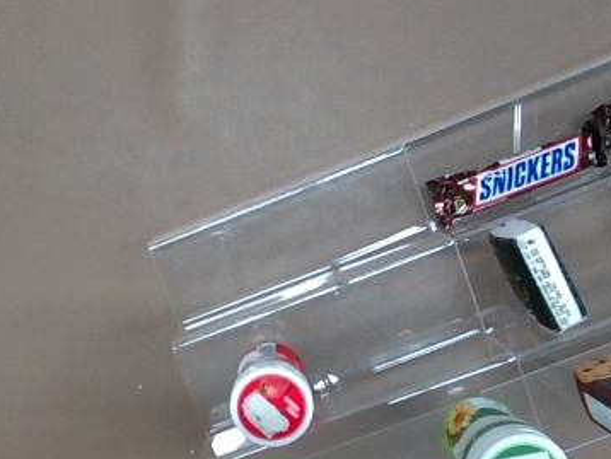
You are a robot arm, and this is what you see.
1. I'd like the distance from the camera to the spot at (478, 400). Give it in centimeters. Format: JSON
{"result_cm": 41.4}
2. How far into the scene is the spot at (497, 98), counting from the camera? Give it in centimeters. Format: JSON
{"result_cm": 57.8}
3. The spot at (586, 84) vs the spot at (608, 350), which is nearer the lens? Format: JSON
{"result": "spot at (608, 350)"}
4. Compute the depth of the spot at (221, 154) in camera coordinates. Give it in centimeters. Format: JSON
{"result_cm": 57.1}
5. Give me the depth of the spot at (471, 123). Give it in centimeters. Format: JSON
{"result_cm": 57.6}
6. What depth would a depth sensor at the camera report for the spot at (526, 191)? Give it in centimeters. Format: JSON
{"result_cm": 50.4}
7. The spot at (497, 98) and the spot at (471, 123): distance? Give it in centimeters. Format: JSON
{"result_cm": 2.8}
